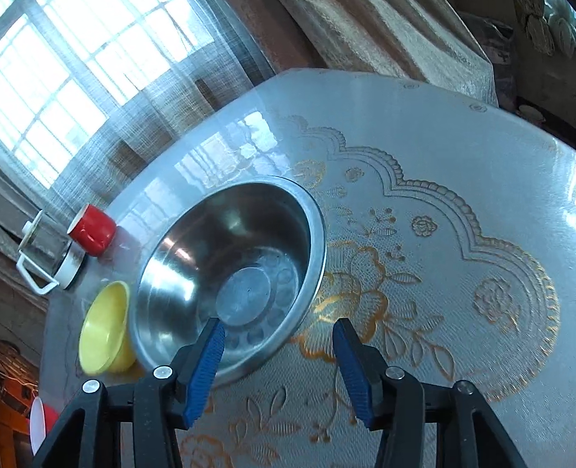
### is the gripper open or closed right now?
it's open, with a clear gap between the two fingers.

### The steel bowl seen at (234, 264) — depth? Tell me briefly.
The steel bowl seen at (234, 264) sits 22.3 centimeters from the camera.

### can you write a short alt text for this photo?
a black gripper reaches toward a shiny metal bowl on a patterned tabletop, with a few colourful items off to the left.

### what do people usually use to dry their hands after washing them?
a towel

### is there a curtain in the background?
yes, there are curtains hanging behind the table.

